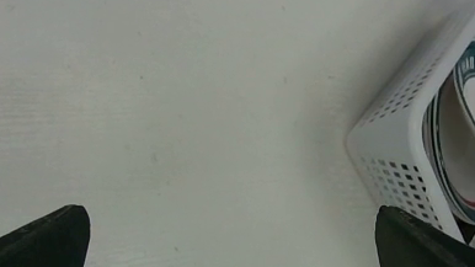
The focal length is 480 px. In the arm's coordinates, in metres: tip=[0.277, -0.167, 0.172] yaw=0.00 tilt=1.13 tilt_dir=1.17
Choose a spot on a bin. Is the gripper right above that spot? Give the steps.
Bin: at (407, 131)
Where the gripper would land: (52, 214)
Error right in the picture ~ 0.227 m
Error up in the picture ~ 0.060 m
Picture right, in the arm's axes = (cos(yaw), sin(yaw)) = (cos(0.00), sin(0.00)) = (1.000, 0.000)
Picture up, in the arm's axes = (-sin(yaw), cos(yaw)) = (0.000, 1.000)
Move = error right * picture right + error up * picture up = 0.227 * (1.000, 0.000) + 0.060 * (0.000, 1.000) = (0.227, 0.060) m
Target = tip + move = (0.277, -0.167) + (0.227, 0.060) = (0.504, -0.107) m
Distance to move = sqrt(0.227**2 + 0.060**2) = 0.235 m
Lined up (within 0.02 m)? 0.235 >= 0.02, so no
